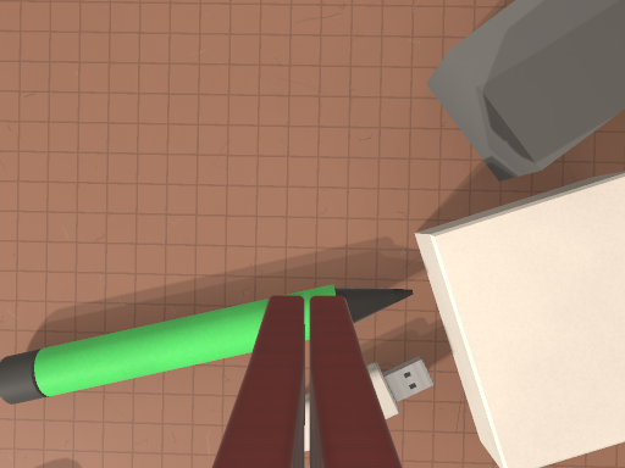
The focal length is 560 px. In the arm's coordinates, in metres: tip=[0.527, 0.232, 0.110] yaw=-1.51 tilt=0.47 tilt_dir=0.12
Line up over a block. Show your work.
Block: at (535, 81)
Going straight down, the gripper lands at: (313, 305)
Gap right in the image ≈ 0.054 m
Gap up in the image ≈ 0.057 m
Image right, in the arm's axes = (cos(yaw), sin(yaw)) = (cos(-1.51), sin(-1.51)) = (0.061, -0.998)
Image up, in the arm's axes = (-sin(yaw), cos(yaw)) = (0.998, 0.061)
Move = gap right × image right + gap up × image up = 0.054 × (0.061, -0.998) + 0.057 × (0.998, 0.061) = (0.060, -0.050) m
Target = tip + move = (0.527, 0.232) + (0.060, -0.050) = (0.587, 0.182) m
Length of the move = √(0.060² + (-0.050)²) = 0.078 m
Already lined up (within 0.02 m)? 0.078 ≥ 0.02, so no
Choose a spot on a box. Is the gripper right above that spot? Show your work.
Box: at (537, 319)
Going straight down, the gripper lands at: (313, 305)
Gap right in the image ≈ 0.057 m
Gap up in the image ≈ -0.001 m
Image right, in the arm's axes = (cos(yaw), sin(yaw)) = (cos(-1.51), sin(-1.51)) = (0.061, -0.998)
Image up, in the arm's axes = (-sin(yaw), cos(yaw)) = (0.998, 0.061)
Move = gap right × image right + gap up × image up = 0.057 × (0.061, -0.998) + (-0.001) × (0.998, 0.061) = (0.002, -0.057) m
Target = tip + move = (0.527, 0.232) + (0.002, -0.057) = (0.529, 0.175) m
Length of the move = √(0.002² + (-0.057)²) = 0.057 m
Lined up (within 0.02 m)? 0.057 ≥ 0.02, so no
